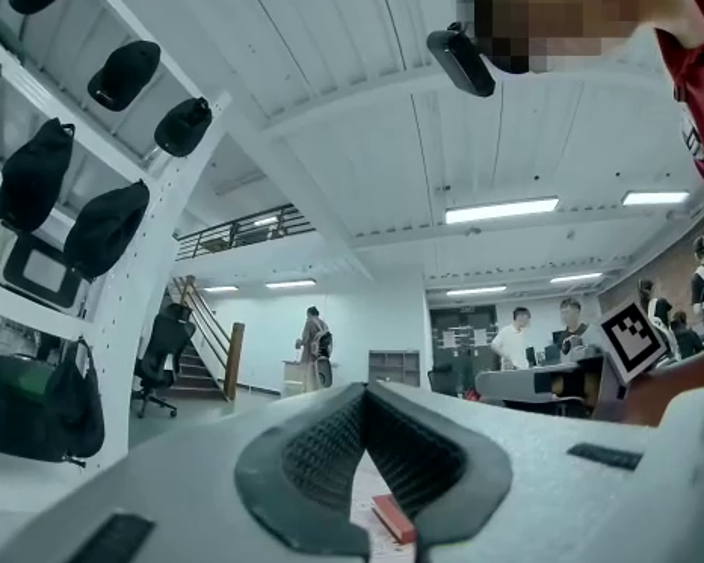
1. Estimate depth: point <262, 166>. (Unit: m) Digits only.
1.9
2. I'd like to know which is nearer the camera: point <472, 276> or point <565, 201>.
point <565, 201>
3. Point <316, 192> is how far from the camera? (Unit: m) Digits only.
2.5
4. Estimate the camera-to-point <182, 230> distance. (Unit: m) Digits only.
5.4
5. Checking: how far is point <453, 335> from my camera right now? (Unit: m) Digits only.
5.0
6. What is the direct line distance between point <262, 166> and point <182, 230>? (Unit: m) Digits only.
5.3
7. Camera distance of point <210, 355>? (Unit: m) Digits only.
3.8
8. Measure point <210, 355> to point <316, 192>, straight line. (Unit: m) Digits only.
3.5
